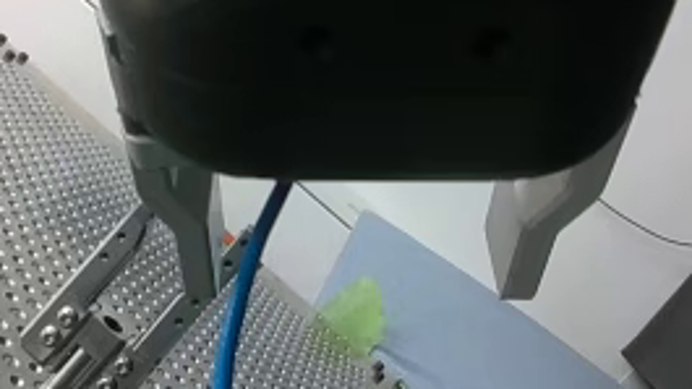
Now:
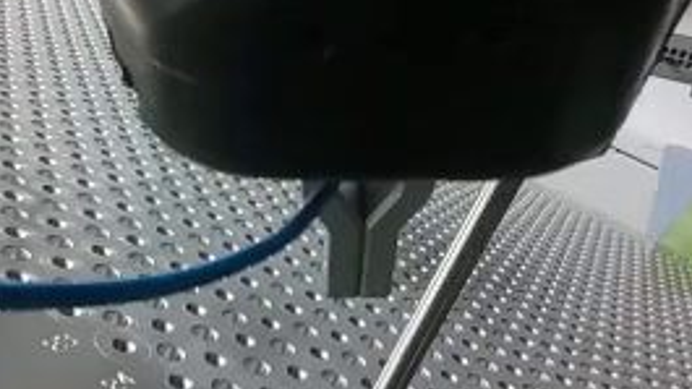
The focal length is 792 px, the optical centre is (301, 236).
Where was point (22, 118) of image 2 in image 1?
out of view
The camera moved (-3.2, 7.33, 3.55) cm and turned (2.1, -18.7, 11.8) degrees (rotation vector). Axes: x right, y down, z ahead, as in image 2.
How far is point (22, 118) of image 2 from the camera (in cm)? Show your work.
Same point in image 1: out of view, so can't triangulate
Estimated depth ≈ 35.5 cm
